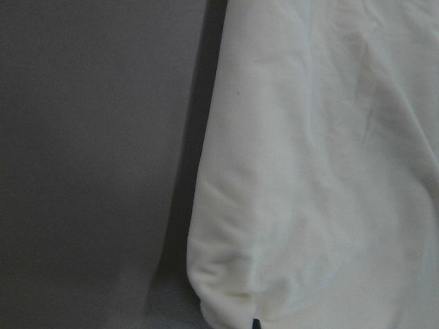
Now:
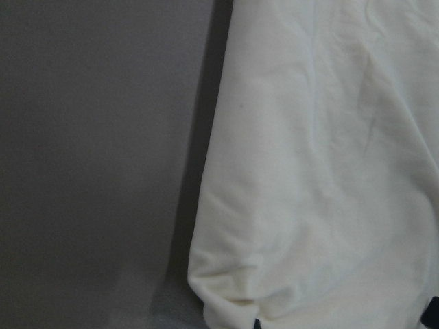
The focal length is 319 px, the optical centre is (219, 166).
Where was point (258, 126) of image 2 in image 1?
[255, 114]
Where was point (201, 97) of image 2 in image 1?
[196, 86]
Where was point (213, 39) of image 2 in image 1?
[208, 26]
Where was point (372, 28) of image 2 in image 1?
[369, 17]
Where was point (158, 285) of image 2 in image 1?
[153, 277]
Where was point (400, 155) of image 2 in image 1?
[399, 146]
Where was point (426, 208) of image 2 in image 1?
[425, 200]
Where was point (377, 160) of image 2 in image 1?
[375, 151]
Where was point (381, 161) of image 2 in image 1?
[379, 152]
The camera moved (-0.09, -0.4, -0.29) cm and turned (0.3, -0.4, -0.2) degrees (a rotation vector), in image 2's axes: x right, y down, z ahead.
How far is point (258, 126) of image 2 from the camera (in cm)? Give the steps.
Same point in image 1: (255, 114)
Lens distortion: small
Corrected for the turn = (255, 114) rotated by (-0.3, 0.4, 0.2) degrees = (257, 116)
Parallax in y = 116 - 126 = -10 px
Pixels from centre = 116 - 166 = -50 px
Depth = (focal length * move down - pixels from centre * move ahead) / parallax = (319 * (-0.4) - (-50) * (-0.29)) / (-10) = (-127.6 - 14.5) / (-10) = -142.1 / (-10) = 14.2 cm
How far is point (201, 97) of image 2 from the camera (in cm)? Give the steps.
Same point in image 1: (196, 86)
Lens distortion: small
Corrected for the turn = (196, 86) rotated by (-0.3, 0.4, 0.2) degrees = (199, 88)
Parallax in y = 88 - 97 = -9 px, too small to triangulate
Estimated depth ~ 15.7 cm
